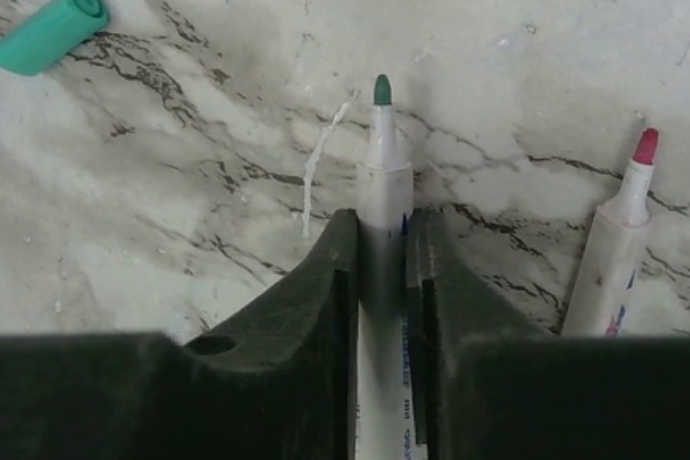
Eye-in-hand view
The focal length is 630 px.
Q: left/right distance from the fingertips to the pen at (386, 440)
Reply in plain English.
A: 0.001 m left, more or less.
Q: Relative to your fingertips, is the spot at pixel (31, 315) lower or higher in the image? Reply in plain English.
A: The spot at pixel (31, 315) is lower in the image.
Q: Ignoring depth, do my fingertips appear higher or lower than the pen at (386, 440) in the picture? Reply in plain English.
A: In the picture, the fingertips appear higher than the pen at (386, 440).
